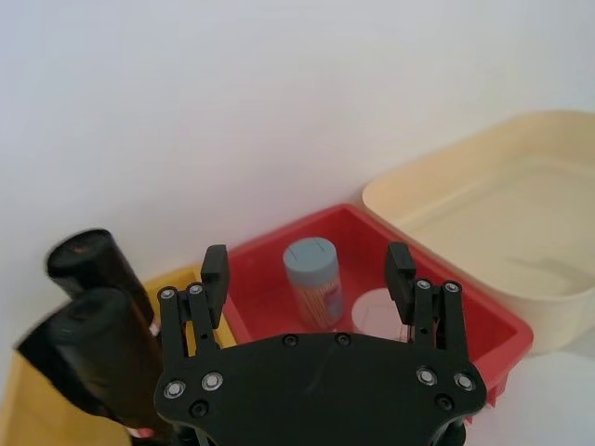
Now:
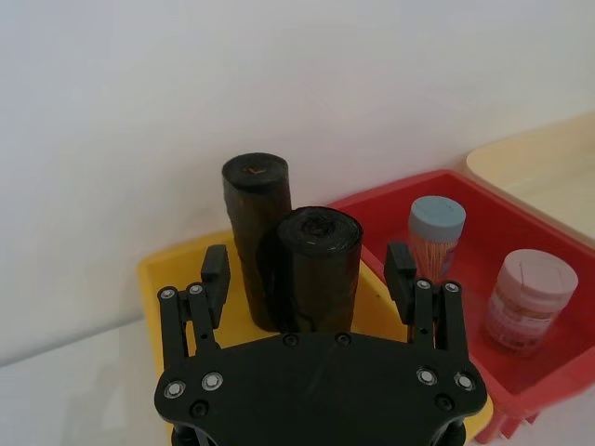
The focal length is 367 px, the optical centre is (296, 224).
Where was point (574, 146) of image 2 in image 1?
[497, 157]
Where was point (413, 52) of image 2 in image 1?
[265, 103]
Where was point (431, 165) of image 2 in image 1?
[328, 202]
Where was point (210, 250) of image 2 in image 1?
on the gripper
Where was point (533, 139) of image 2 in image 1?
[444, 159]
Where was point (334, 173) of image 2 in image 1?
[211, 228]
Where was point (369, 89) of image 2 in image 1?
[224, 146]
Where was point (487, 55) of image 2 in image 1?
[357, 90]
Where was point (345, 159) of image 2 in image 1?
[219, 213]
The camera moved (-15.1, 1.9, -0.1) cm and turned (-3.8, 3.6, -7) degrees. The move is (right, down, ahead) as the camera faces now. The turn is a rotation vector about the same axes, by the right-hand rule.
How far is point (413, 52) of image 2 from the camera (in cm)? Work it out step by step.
Match in image 1: (265, 103)
Lens distortion: small
With the camera's turn undone = (265, 103) rotated by (3.8, -3.6, 7) degrees = (258, 70)
Parallax in x = 258 - 413 = -155 px
Pixels from centre = 258 - 296 = -38 px
Depth = (focal length × move right - pixels from centre × move ahead) / parallax = (367 × (-15.1) - (-38) × (-0.1)) / (-155) = (-5541.7 - 3.8) / (-155) = -5545.5 / (-155) = 35.8 cm
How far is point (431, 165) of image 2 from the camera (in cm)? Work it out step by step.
Match in image 1: (328, 202)
Lens distortion: small
With the camera's turn undone = (328, 202) rotated by (3.8, -3.6, 7) degrees = (309, 180)
Parallax in x = 309 - 431 = -122 px
Pixels from centre = 309 - 296 = 13 px
Depth = (focal length × move right - pixels from centre × move ahead) / parallax = (367 × (-15.1) - 13 × (-0.1)) / (-122) = (-5541.7 - (-1.3)) / (-122) = -5540.4 / (-122) = 45.4 cm
